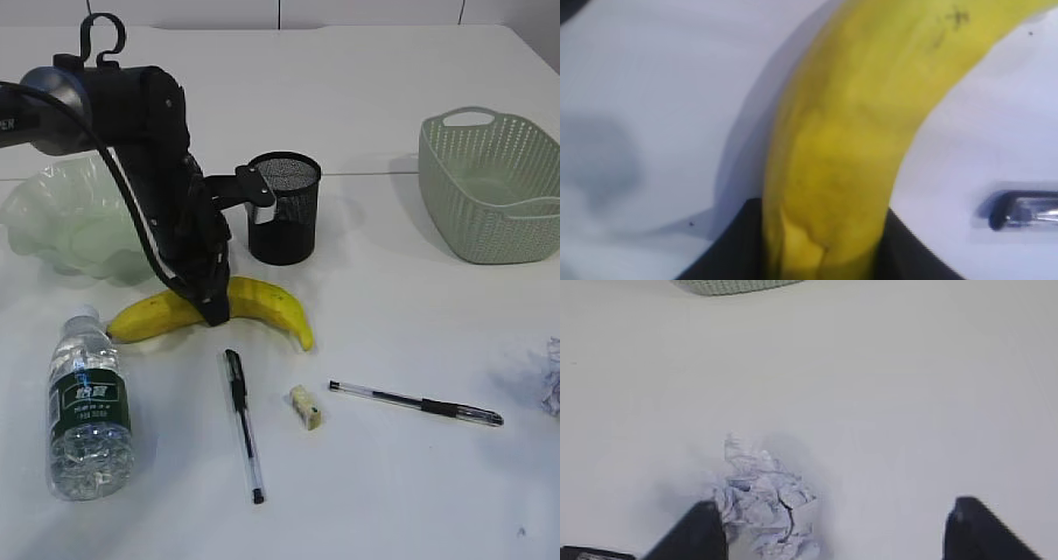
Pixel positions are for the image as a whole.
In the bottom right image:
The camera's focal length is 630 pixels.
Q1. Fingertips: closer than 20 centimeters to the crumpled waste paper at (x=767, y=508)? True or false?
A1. False

